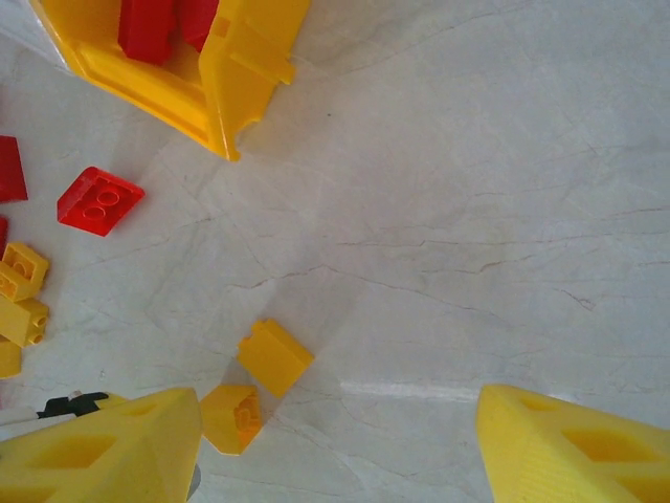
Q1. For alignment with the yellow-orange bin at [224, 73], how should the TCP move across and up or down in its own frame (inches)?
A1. Move 1.9 in left and 2.5 in up.

